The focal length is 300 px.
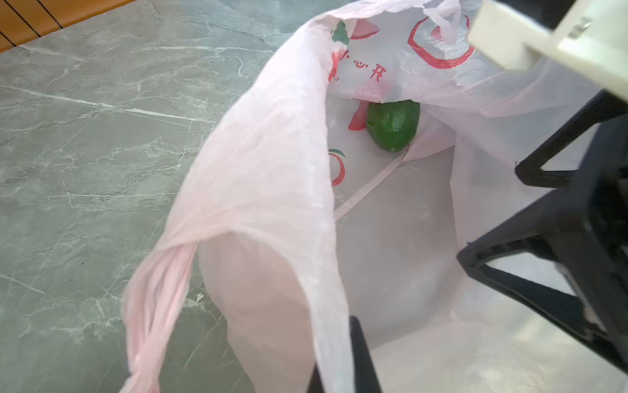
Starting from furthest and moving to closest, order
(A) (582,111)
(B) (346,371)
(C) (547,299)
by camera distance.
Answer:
1. (A) (582,111)
2. (C) (547,299)
3. (B) (346,371)

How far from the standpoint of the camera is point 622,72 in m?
0.09

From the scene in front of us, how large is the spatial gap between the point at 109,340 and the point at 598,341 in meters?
0.37

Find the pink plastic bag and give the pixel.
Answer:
(269,179)

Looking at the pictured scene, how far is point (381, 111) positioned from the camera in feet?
1.07

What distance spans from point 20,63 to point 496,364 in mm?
735

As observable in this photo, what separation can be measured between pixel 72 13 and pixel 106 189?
37.6cm

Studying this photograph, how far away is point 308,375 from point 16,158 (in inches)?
18.10

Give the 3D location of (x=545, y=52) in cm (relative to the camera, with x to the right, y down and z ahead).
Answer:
(8.9, -5.2, 10.1)

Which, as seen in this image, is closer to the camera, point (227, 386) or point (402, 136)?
point (227, 386)

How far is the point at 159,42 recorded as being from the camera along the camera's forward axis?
1.588ft

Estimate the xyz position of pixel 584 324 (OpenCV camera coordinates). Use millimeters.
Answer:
(110, 48, 115)

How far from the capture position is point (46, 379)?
0.31 metres

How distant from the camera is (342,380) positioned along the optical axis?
0.07 meters

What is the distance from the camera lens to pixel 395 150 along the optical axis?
13.60 inches

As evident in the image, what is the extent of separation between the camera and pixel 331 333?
7.9 cm

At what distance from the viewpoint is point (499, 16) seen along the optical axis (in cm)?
10.8

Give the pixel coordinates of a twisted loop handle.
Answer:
(150, 318)

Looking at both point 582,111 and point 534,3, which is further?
point 582,111
